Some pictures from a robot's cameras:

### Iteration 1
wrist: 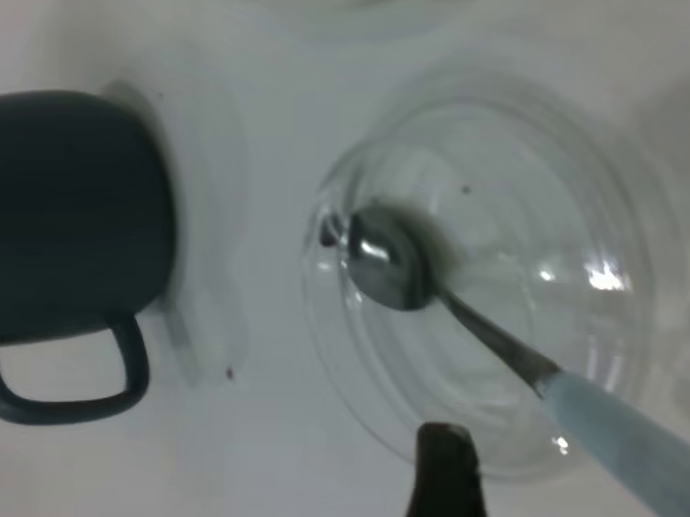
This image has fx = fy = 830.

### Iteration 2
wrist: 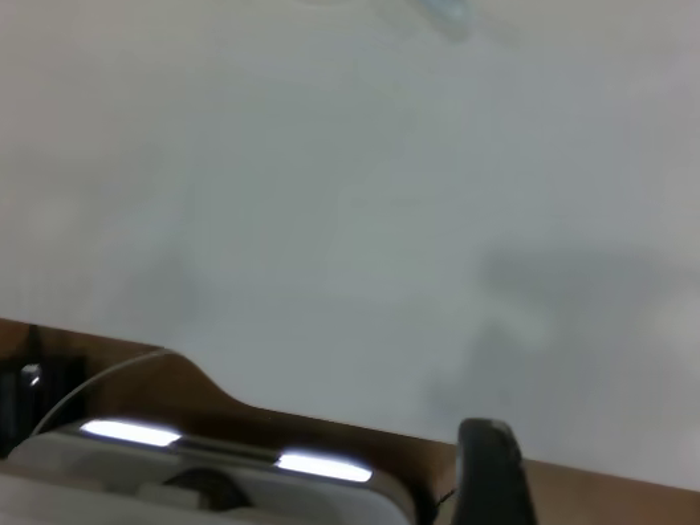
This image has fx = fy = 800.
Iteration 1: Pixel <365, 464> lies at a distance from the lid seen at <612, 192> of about 11.6 centimetres.
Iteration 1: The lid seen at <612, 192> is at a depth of 16.4 centimetres.
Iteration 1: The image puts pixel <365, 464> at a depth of 24.1 centimetres.
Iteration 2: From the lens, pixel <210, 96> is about 46.9 centimetres away.
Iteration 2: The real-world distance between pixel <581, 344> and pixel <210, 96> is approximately 25.4 centimetres.
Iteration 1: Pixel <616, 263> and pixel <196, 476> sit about 21.6 centimetres from each other.
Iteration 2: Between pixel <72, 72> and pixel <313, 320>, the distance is 20.4 centimetres.
